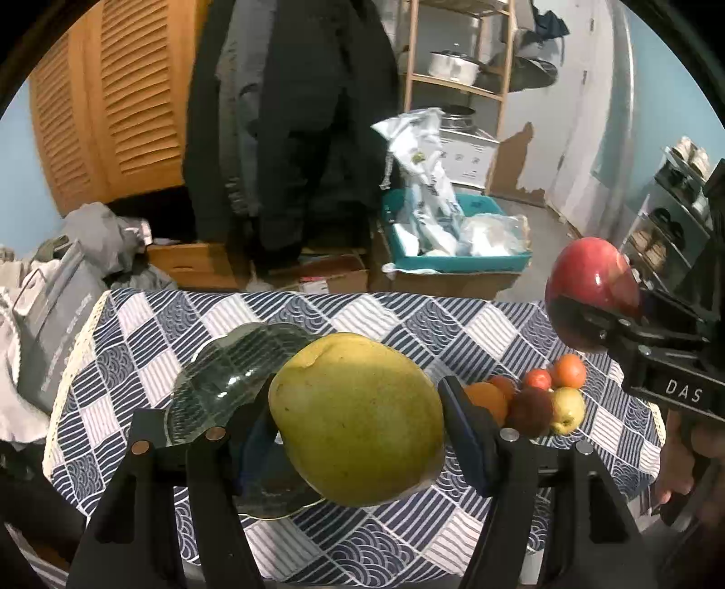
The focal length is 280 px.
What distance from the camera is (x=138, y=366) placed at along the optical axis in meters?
0.331

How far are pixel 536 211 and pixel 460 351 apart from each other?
1.726 m

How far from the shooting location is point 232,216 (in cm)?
57.2

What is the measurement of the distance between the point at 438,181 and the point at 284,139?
39.2 cm

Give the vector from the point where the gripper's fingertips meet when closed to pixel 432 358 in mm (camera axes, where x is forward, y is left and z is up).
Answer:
(242, -100, -38)

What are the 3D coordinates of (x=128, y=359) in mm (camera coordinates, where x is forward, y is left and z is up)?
(332, 381, -89)

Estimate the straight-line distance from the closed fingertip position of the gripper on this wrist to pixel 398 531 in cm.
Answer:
21.3

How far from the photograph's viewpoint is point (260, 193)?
50.7cm

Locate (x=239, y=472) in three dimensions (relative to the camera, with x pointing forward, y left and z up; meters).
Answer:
(0.062, 0.034, -0.046)

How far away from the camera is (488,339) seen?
1.323 ft

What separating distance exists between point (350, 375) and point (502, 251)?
0.643 meters

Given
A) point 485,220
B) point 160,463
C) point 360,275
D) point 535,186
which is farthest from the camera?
point 535,186

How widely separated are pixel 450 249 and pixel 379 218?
0.612ft

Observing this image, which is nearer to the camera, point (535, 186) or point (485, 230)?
point (485, 230)

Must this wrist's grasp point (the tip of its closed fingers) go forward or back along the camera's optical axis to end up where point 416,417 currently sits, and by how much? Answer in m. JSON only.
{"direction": "back", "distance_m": 0.045}

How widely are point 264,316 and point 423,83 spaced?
37.01 inches

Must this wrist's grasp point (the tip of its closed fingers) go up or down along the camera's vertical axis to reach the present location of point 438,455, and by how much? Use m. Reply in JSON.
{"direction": "down", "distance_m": 0.020}

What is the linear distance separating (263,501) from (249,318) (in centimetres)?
25.8

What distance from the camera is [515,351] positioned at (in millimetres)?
397

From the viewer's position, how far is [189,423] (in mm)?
288

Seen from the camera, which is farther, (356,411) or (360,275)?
(360,275)

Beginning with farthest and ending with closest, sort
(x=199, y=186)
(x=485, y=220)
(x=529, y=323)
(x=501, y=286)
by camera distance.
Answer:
(x=501, y=286) > (x=485, y=220) > (x=199, y=186) > (x=529, y=323)

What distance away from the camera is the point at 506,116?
1.174 metres

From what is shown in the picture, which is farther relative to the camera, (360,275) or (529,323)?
(360,275)

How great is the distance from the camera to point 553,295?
133 mm

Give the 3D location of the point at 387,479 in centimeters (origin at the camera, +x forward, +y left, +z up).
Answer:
(7.9, -0.9, -5.8)

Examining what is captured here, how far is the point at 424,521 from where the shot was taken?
22.2 cm
